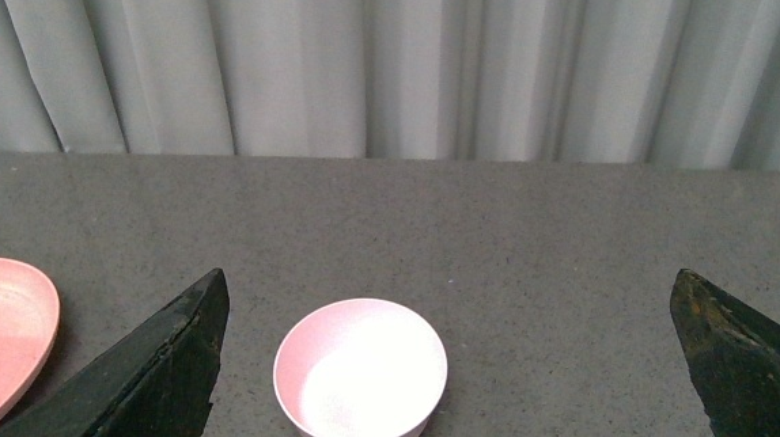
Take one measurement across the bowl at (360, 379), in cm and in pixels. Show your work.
Real size ≈ 11.8 cm
Opposite edges: (303, 318), (419, 434)
Size in the image = sqrt((419 - 303)^2 + (434 - 318)^2) = 164 px
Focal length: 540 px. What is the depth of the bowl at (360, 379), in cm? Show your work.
Distance = focal length * real size / size in the image = 540 * 11.8 / 164 = 38.9 cm
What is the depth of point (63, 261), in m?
0.528
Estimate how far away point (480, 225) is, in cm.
57.8
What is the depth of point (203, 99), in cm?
65.6
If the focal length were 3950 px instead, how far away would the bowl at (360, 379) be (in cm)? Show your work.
Distance = focal length * real size / size in the image = 3950 * 11.8 / 164 = 284.2 cm
